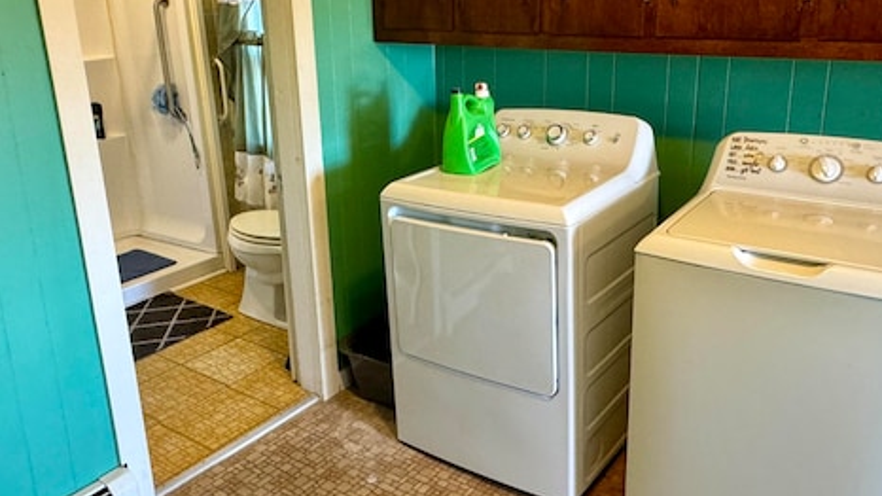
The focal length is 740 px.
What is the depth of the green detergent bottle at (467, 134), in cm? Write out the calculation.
Edges: (476, 84), (476, 175)
True size ~ 29.4 cm
Size in the image = 175 - 84 = 91 px
Distance from the camera = focal length * true size / size in the image = 740 * 29.4 / 91 = 239.1 cm
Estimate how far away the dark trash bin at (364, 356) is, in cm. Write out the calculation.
Edges: (381, 314), (391, 409)
True size ~ 35.4 cm
Size in the image = sqrt((391 - 381)**2 + (409 - 314)**2) = 96 px
Distance from the camera = focal length * true size / size in the image = 740 * 35.4 / 96 = 272.9 cm
